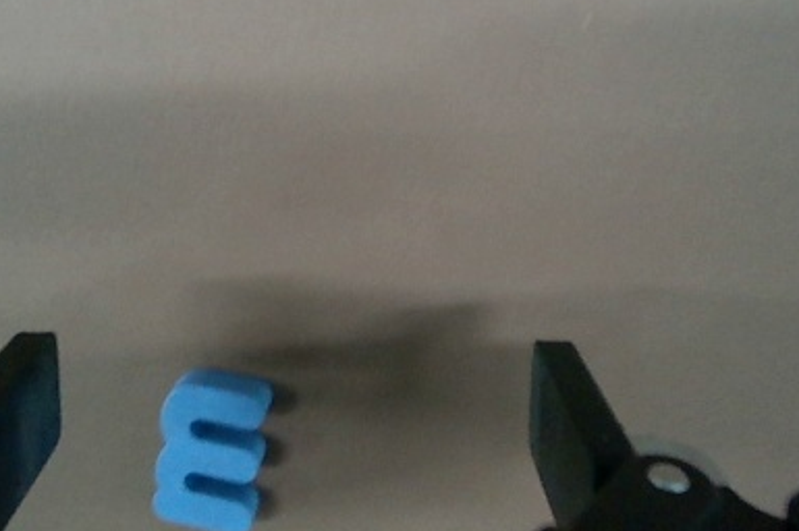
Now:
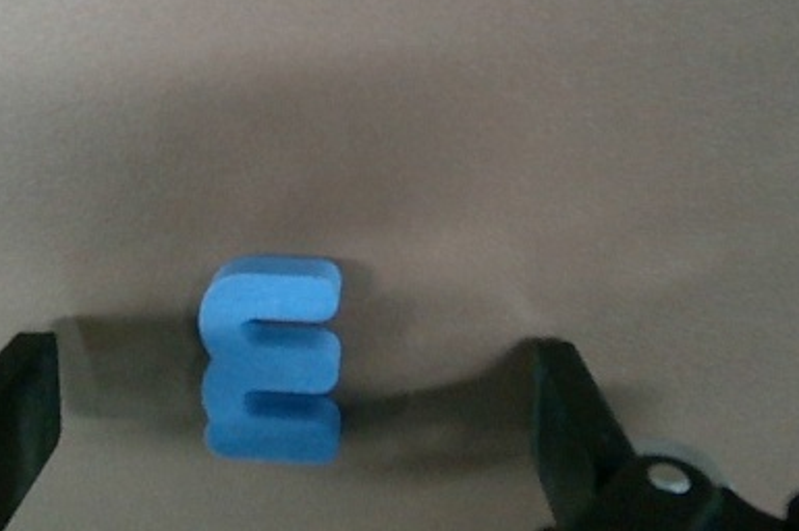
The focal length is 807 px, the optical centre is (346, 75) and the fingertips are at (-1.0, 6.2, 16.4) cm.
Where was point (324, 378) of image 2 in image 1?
[249, 470]
